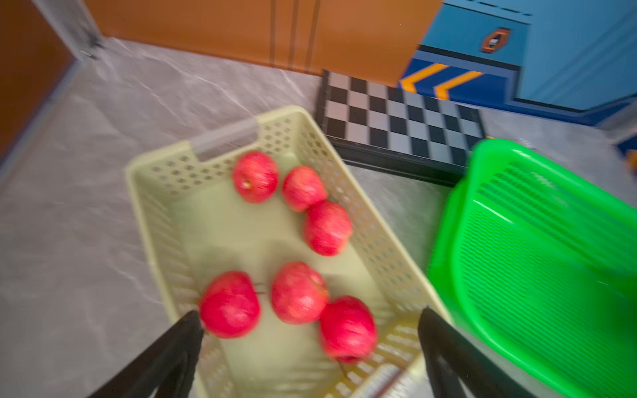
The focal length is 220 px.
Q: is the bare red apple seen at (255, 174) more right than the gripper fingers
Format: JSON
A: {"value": false}
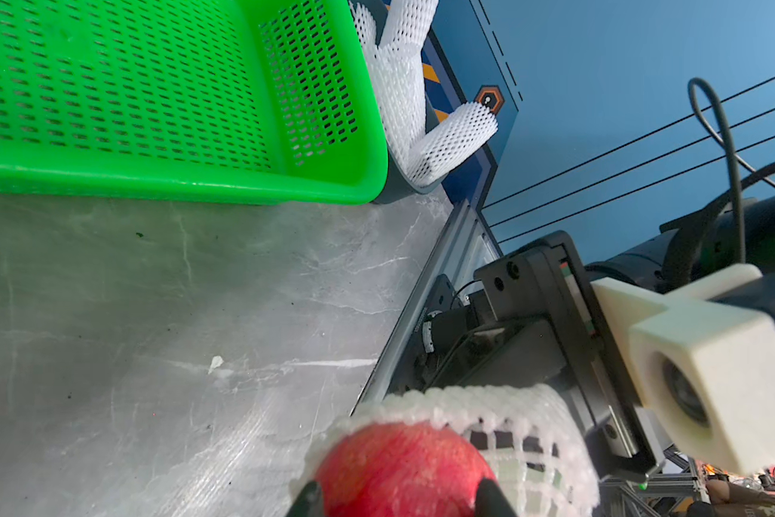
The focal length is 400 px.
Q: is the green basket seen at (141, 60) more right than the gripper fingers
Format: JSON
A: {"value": false}
